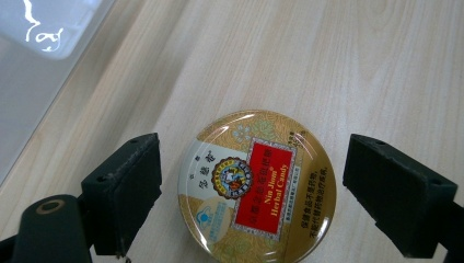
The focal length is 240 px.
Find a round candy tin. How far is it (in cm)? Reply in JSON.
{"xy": [258, 193], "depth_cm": 10.4}
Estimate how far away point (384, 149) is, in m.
0.078
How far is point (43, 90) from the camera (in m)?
0.139
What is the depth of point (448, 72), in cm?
15.0
